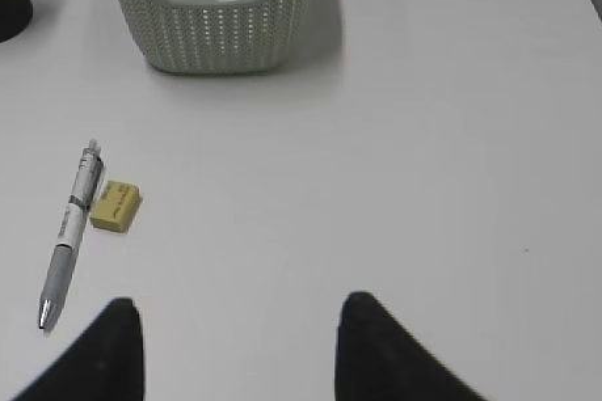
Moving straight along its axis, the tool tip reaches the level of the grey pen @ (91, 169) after thirty-one centimetres.
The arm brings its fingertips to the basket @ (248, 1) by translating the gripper one centimetre to the right, two centimetres up and thirty-five centimetres forward.
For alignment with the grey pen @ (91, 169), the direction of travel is left.
